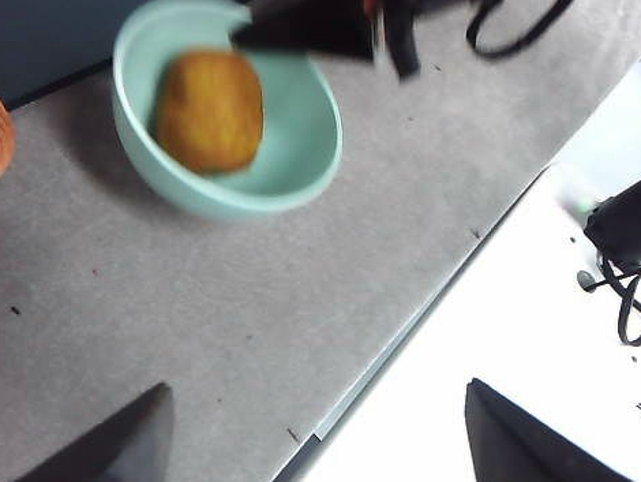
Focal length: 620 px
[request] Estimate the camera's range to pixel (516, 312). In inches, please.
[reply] Roughly 17.9 inches.
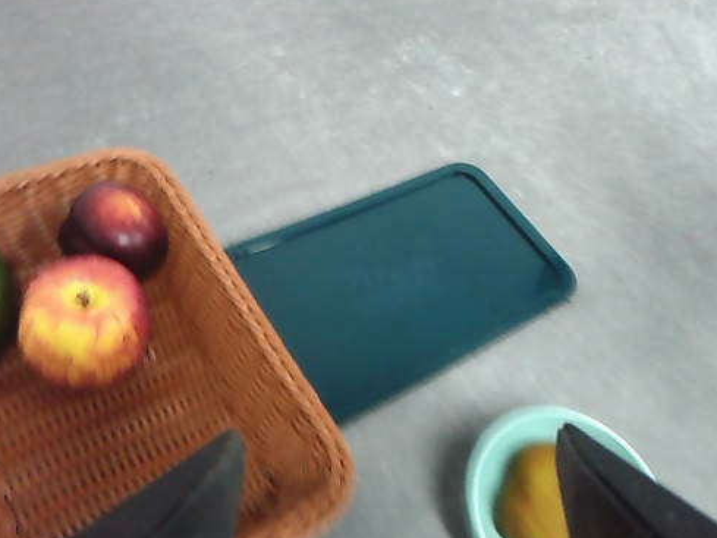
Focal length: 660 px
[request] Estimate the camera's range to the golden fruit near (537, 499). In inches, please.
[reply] Roughly 15.2 inches.
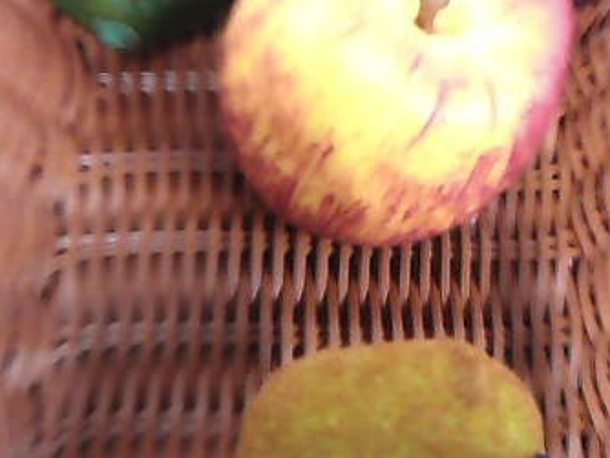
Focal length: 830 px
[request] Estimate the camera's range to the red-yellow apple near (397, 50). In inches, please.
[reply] Roughly 6.0 inches.
